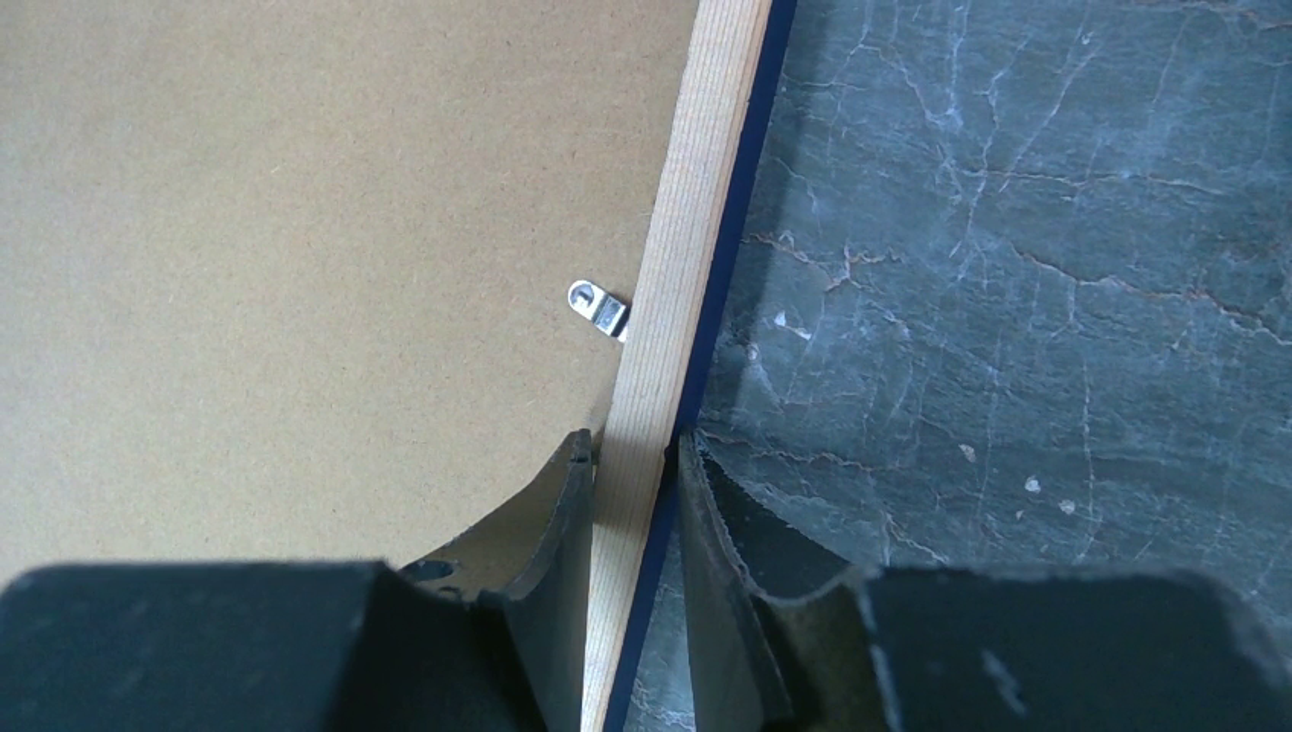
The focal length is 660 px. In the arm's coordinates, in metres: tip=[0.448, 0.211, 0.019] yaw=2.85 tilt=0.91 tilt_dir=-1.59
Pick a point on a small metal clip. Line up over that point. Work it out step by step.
Small metal clip: pixel (599, 310)
Spot straight below the gripper: (647, 440)
Error right in the picture: about -0.009 m
Error up in the picture: about 0.031 m
Picture right, in the arm's axes = (cos(yaw), sin(yaw)) = (cos(2.85), sin(2.85)) = (-0.958, 0.287)
Picture up, in the arm's axes = (-sin(yaw), cos(yaw)) = (-0.287, -0.958)
Move = error right * picture right + error up * picture up = -0.009 * (-0.958, 0.287) + 0.031 * (-0.287, -0.958) = (0.000, -0.032) m
Goal = tip + move = (0.448, 0.211) + (0.000, -0.032) = (0.448, 0.179) m
Length of the move = sqrt(0.000^2 + (-0.032)^2) = 0.032 m
Lined up before moving (within 0.02 m)? 0.032 >= 0.02, so no
